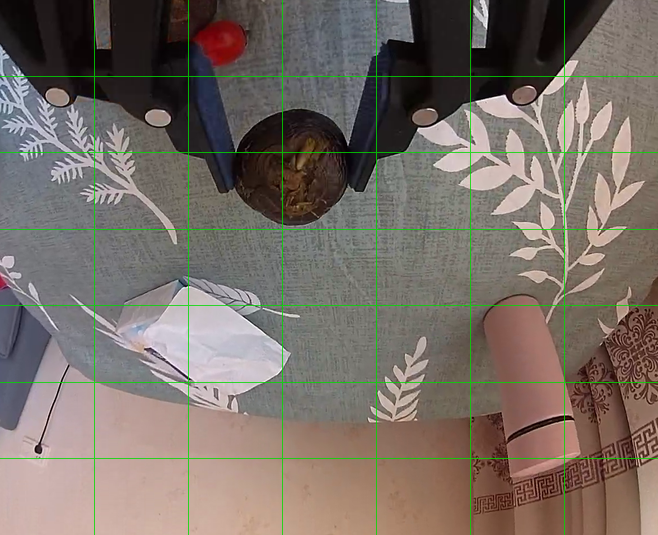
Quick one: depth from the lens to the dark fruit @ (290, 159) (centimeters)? Roughly 10.6 cm.
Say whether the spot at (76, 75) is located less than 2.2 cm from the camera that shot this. no
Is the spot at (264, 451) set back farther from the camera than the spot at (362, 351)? yes
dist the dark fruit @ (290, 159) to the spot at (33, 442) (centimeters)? Estimated: 153.6 cm.
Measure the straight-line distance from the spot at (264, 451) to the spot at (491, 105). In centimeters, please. Best guess: 101.4 cm.
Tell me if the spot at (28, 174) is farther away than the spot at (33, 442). no
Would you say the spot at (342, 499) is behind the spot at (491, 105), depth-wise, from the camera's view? yes
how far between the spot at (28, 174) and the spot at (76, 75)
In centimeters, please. It's about 26.2 cm.
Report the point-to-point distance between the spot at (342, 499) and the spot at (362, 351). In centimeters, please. Approximately 71.2 cm.
